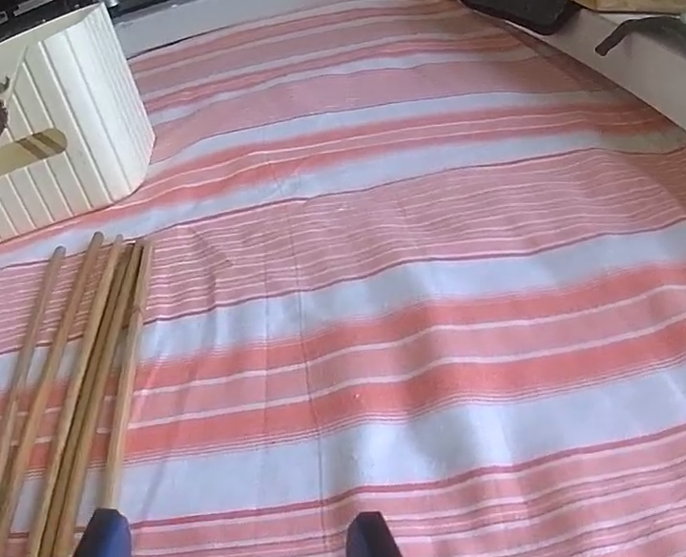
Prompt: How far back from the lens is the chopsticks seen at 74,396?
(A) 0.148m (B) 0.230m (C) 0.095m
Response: (B) 0.230m

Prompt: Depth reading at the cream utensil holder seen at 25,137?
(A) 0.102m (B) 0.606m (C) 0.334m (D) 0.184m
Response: (C) 0.334m

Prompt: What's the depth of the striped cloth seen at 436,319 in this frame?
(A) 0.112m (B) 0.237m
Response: (B) 0.237m

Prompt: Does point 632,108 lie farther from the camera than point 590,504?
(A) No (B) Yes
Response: (B) Yes

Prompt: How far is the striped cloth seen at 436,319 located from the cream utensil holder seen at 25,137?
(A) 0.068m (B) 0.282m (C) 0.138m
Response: (B) 0.282m

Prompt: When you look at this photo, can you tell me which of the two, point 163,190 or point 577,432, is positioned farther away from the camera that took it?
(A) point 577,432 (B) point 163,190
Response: (B) point 163,190

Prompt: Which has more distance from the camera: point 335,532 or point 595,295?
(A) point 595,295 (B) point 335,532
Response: (A) point 595,295

